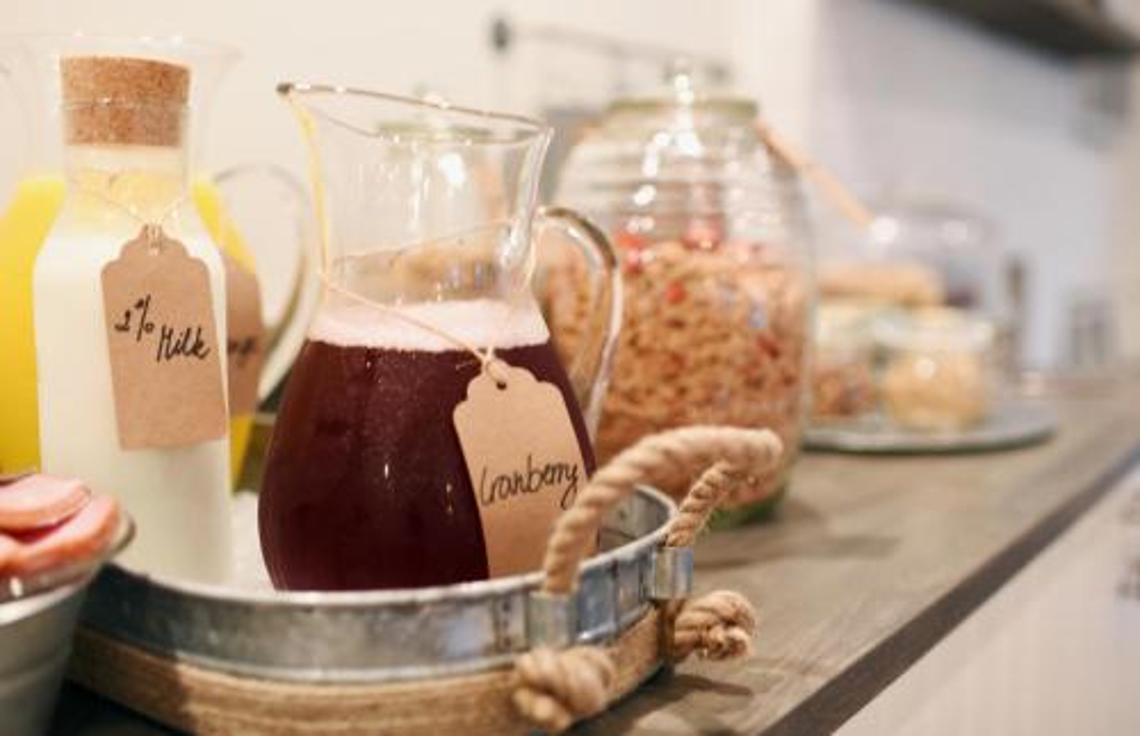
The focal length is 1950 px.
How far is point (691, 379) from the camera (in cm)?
133.5
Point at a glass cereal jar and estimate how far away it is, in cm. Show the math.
Pixel: (691, 272)
Edge pixels: (660, 94), (742, 518)
Span in pixels = √((742 − 660)² + (518 − 94)²) = 432 px
Actual span ≈ 30.5 cm
Depth = focal length × actual span / span in pixels = 1950 × 30.5 / 432 = 137.7 cm
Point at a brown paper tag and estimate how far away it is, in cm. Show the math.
Pixel: (163, 345)
Edge pixels: (147, 229), (174, 445)
Span in pixels = √((174 − 147)² + (445 − 229)²) = 218 px
Actual span ≈ 11.3 cm
Depth = focal length × actual span / span in pixels = 1950 × 11.3 / 218 = 101.1 cm
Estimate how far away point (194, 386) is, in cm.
102.9
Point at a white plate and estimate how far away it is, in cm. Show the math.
Pixel: (938, 443)
Edge pixels: (805, 443), (1056, 424)
Span in pixels = √((1056 − 805)² + (443 − 424)²) = 252 px
Actual span ≈ 23.5 cm
Depth = focal length × actual span / span in pixels = 1950 × 23.5 / 252 = 181.8 cm
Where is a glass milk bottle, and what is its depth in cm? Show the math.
Pixel: (87, 322)
Edge pixels: (106, 58), (156, 573)
Span in pixels = √((156 − 106)² + (573 − 58)²) = 517 px
Actual span ≈ 27.1 cm
Depth = focal length × actual span / span in pixels = 1950 × 27.1 / 517 = 102.2 cm
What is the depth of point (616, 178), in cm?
141.5
